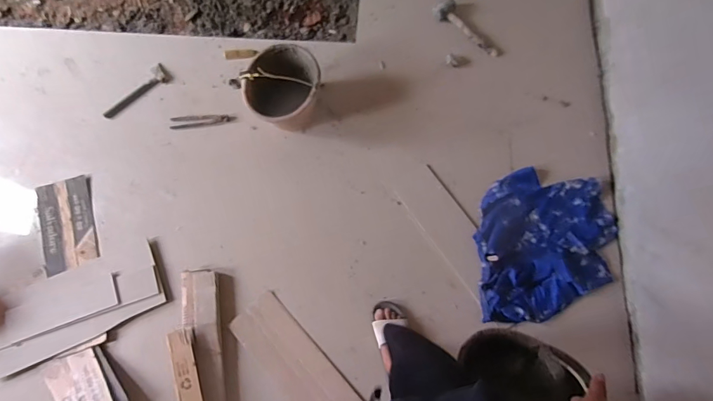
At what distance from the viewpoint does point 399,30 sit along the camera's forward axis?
1.572m

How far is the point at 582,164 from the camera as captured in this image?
4.768ft

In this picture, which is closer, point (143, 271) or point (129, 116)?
point (143, 271)

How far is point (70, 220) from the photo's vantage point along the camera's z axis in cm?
139.7

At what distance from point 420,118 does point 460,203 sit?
1.124 ft

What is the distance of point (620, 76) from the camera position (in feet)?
4.447

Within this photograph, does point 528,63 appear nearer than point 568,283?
No

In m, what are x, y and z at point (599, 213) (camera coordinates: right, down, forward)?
(0.844, 0.045, 1.361)

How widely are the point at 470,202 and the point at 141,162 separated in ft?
3.971

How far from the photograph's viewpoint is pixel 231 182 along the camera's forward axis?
1426 mm

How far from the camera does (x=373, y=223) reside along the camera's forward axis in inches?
54.43

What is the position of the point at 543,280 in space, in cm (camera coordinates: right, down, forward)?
(60.5, 25.7, 126.6)

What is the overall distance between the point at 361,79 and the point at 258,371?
108.7cm

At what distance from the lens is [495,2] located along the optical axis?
181.5cm

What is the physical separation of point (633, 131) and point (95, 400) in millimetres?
1909

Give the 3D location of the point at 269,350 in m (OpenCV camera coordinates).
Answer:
(-0.278, 0.482, 1.261)

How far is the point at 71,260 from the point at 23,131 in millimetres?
580

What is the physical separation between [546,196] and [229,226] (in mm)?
1120

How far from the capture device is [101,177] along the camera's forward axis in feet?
4.726

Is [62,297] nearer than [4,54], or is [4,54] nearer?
[62,297]

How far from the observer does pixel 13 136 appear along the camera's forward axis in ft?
4.950
